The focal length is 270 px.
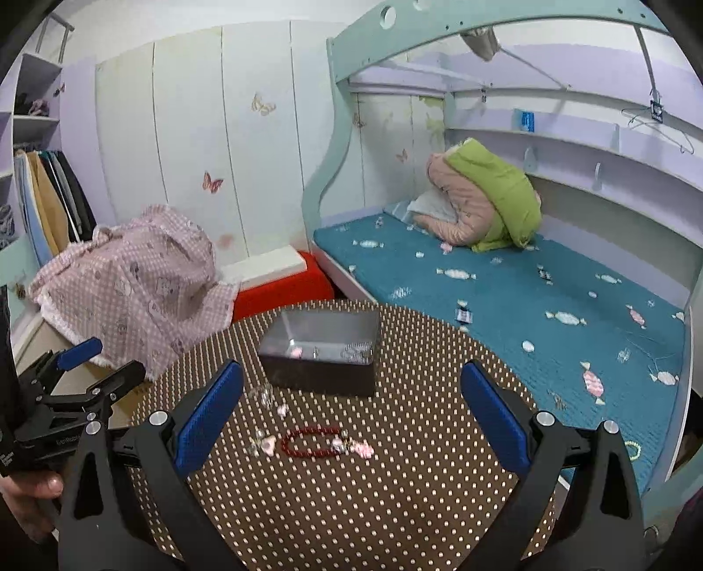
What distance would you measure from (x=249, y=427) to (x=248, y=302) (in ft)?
3.533

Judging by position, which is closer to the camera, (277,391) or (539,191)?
(277,391)

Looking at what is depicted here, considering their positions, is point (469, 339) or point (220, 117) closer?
point (469, 339)

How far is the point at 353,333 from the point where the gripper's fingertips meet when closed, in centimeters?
25.8

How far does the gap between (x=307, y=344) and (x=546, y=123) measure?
167.3 centimetres

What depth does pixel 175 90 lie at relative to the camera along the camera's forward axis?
918 mm

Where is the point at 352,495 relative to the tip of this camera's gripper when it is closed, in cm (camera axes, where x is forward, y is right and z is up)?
(8.0, 0.1, -17.0)

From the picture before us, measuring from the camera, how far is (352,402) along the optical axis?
0.315 meters

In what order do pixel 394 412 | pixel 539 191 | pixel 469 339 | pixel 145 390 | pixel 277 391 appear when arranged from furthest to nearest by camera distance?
pixel 539 191, pixel 145 390, pixel 469 339, pixel 277 391, pixel 394 412

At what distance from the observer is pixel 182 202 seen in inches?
48.46

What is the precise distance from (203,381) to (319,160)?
143.3 centimetres

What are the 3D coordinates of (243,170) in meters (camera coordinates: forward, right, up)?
(1.317, -0.593, 0.639)

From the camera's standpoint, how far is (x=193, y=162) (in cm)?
116.6

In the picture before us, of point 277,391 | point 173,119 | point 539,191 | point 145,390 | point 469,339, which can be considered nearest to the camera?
point 277,391

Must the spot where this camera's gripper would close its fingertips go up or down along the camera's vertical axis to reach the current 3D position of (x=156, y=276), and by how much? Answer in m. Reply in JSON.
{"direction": "up", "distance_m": 0.069}

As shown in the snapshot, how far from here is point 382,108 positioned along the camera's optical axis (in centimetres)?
146.3

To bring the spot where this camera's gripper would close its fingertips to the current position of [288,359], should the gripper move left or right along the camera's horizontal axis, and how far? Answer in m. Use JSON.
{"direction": "left", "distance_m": 0.074}

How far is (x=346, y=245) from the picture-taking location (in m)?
1.428

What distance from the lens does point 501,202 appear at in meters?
1.114

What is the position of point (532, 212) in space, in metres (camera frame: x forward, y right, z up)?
(1.108, 0.915, 0.371)

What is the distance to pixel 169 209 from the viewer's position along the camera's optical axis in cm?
106.3

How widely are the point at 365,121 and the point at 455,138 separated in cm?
70.9

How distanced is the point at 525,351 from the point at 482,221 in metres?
0.720

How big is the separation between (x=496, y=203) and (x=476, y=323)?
26.19 inches

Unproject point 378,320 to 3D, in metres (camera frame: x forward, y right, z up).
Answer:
(0.345, 0.035, -0.044)

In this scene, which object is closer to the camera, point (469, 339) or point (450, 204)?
point (469, 339)

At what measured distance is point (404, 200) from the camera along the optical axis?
182.7 cm
